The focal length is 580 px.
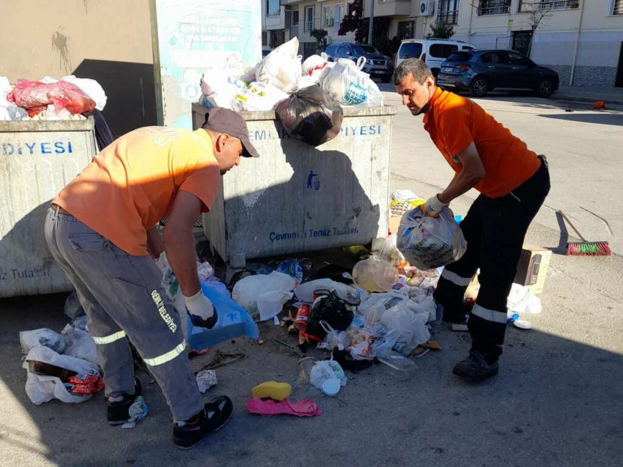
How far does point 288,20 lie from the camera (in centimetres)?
5297

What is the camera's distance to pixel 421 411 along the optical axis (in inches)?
122

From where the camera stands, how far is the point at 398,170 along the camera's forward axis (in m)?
8.56

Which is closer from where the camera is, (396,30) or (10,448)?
(10,448)

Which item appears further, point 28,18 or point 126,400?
point 28,18

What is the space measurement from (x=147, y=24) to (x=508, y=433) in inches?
238

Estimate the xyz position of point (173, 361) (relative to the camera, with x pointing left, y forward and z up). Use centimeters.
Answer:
(63, 266, -58)

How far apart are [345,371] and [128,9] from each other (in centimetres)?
528

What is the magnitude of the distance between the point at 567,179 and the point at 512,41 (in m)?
24.2

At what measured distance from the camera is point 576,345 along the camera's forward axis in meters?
3.80

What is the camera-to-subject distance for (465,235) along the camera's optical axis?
3855mm

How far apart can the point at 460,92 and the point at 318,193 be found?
62.9ft

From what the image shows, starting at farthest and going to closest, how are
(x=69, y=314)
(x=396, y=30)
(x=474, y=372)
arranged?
(x=396, y=30), (x=69, y=314), (x=474, y=372)

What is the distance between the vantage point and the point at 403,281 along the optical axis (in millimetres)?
4539

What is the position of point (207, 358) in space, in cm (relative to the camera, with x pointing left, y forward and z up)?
(64, 360, -77)

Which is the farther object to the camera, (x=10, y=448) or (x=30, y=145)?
(x=30, y=145)

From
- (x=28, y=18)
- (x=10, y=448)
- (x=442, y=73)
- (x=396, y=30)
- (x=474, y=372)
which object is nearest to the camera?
(x=10, y=448)

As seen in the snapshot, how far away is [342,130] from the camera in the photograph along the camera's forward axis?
448cm

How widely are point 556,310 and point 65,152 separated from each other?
11.8 feet

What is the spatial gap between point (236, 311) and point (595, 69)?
1042 inches

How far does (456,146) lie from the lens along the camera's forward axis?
10.5 feet

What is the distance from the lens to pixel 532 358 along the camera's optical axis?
3639 mm

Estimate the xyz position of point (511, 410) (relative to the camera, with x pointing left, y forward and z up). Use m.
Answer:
(-1.06, 3.10, -0.94)
